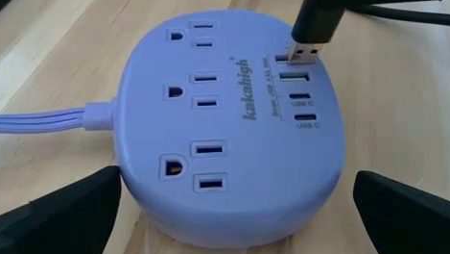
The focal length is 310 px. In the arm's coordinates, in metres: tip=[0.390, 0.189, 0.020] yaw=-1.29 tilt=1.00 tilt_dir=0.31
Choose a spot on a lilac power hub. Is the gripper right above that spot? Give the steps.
Lilac power hub: pixel (227, 135)
Spot straight below the gripper: (239, 182)
Error right in the picture ≈ -0.003 m
Error up in the picture ≈ 0.011 m
Picture right, in the arm's axes = (cos(yaw), sin(yaw)) = (cos(-1.29), sin(-1.29)) = (0.277, -0.961)
Picture up, in the arm's axes = (-sin(yaw), cos(yaw)) = (0.961, 0.277)
Move = error right · picture right + error up · picture up = -0.003 · (0.277, -0.961) + 0.011 · (0.961, 0.277) = (0.010, 0.006) m
Goal = tip + move = (0.390, 0.189) + (0.010, 0.006) = (0.400, 0.195) m
Distance to move = √(0.010² + 0.006²) = 0.012 m
Lined up (within 0.02 m)? 0.012 < 0.02, so yes
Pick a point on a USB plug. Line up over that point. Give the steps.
USB plug: pixel (315, 17)
Spot straight below the gripper: (239, 182)
Error right in the picture ≈ 0.028 m
Error up in the picture ≈ 0.042 m
Picture right, in the arm's axes = (cos(yaw), sin(yaw)) = (cos(-1.29), sin(-1.29)) = (0.277, -0.961)
Picture up, in the arm's axes = (-sin(yaw), cos(yaw)) = (0.961, 0.277)
Move = error right · picture right + error up · picture up = 0.028 · (0.277, -0.961) + 0.042 · (0.961, 0.277) = (0.048, -0.015) m
Goal = tip + move = (0.390, 0.189) + (0.048, -0.015) = (0.438, 0.174) m
Distance to move = √(0.048² + (-0.015)²) = 0.050 m
Already lined up (within 0.02 m)? 0.050 ≥ 0.02, so no
